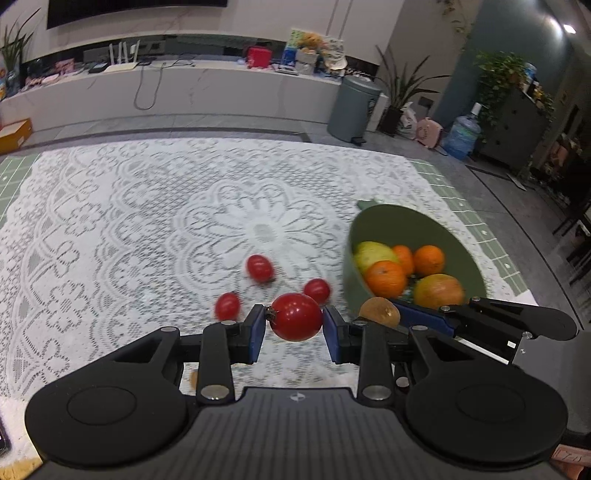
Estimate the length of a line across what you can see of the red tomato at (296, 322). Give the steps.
Real size ≈ 2.6 cm
Edges: (296, 293), (296, 341)
Size in the image = 341 - 293 = 48 px
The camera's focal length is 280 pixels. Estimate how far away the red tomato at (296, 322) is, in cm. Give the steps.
Depth = focal length · real size / size in the image = 280 · 2.6 / 48 = 15.2 cm
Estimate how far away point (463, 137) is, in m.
2.01
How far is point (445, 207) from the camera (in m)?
0.56
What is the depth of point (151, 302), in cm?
26.5
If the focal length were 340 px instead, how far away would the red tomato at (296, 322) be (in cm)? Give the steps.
Depth = focal length · real size / size in the image = 340 · 2.6 / 48 = 18.4 cm
